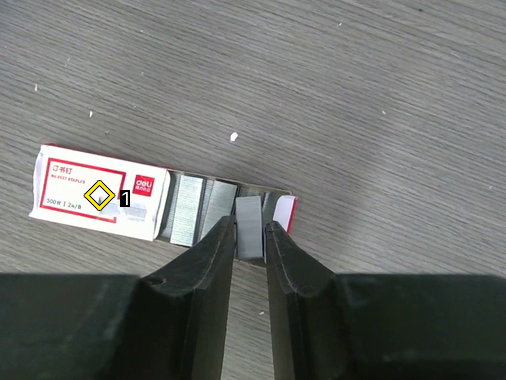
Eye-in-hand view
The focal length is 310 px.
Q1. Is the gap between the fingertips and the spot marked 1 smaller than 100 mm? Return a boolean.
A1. True

